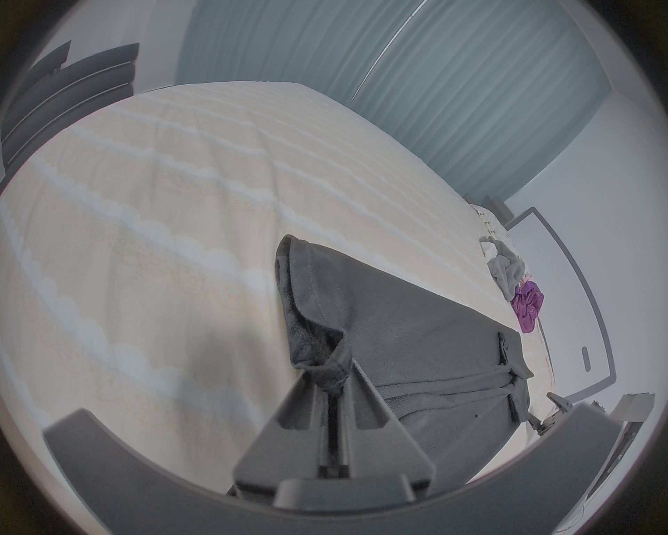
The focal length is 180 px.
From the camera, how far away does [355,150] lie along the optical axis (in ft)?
1.189

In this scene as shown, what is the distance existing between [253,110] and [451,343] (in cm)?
48.5

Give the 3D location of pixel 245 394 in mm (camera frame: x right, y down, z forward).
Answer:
(-46, 67, 78)

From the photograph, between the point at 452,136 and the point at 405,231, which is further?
the point at 452,136

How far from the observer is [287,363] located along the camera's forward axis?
0.326ft

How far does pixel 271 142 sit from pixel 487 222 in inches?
57.89

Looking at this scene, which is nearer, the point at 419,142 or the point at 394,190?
the point at 394,190

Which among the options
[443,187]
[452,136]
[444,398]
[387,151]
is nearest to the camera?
[444,398]

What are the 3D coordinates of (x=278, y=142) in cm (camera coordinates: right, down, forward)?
(-7.9, -18.1, 22.3)

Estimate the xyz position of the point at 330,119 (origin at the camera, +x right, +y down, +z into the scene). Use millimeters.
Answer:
(-7, -458, 458)

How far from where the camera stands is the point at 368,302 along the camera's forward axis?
0.148 m

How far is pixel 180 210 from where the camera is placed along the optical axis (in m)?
0.105

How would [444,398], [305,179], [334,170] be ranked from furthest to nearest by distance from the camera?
[334,170] → [305,179] → [444,398]

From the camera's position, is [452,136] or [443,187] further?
[452,136]

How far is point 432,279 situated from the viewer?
23.5cm

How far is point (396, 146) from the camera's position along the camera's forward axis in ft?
2.469

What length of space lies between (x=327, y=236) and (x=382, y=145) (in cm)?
62.0

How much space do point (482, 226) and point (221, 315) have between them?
1319 mm

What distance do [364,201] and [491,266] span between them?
0.521m

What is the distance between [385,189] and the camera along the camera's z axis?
1.032 feet

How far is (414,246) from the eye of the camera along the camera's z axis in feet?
0.839

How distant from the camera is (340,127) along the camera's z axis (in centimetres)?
44.3

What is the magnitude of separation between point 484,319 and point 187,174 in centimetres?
43.8
